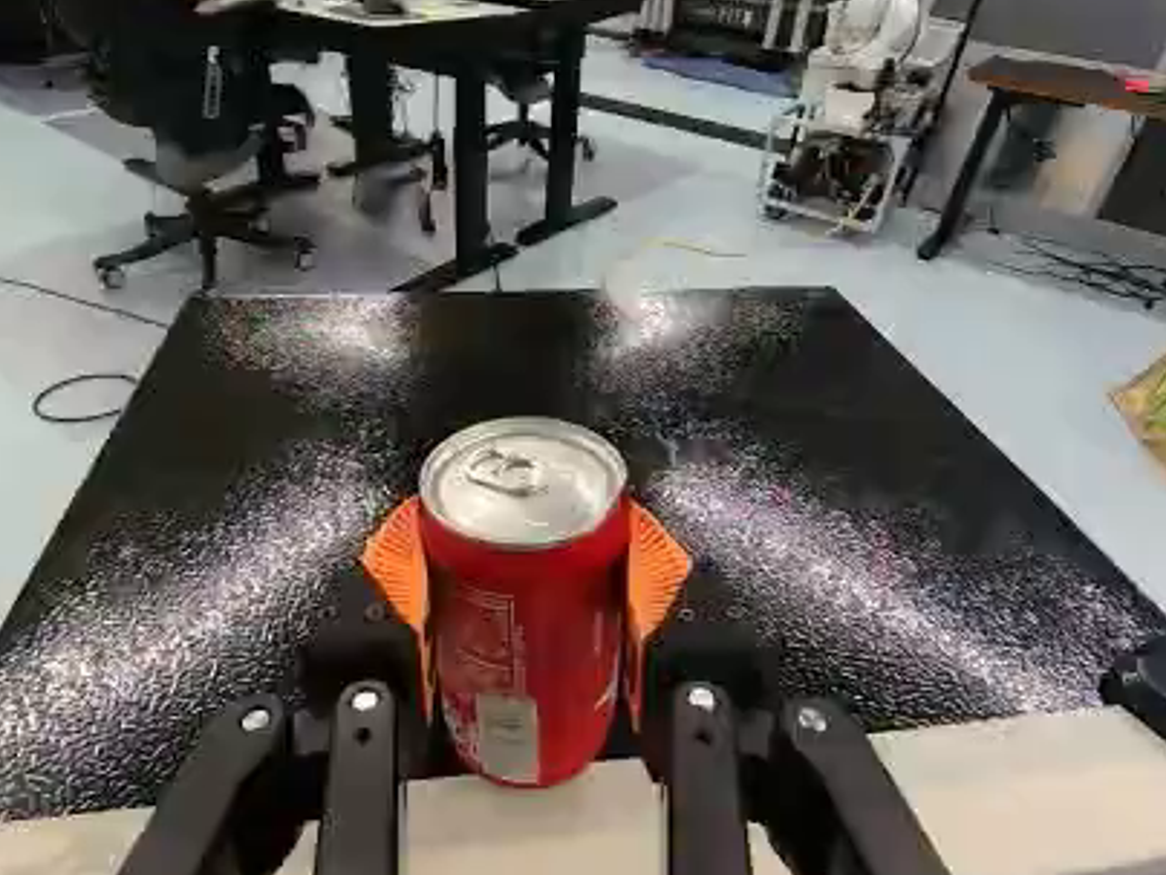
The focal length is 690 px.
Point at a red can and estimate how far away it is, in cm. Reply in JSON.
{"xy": [529, 613], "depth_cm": 17.0}
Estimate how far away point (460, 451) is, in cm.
18.5
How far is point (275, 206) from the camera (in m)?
2.735
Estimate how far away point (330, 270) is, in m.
2.297
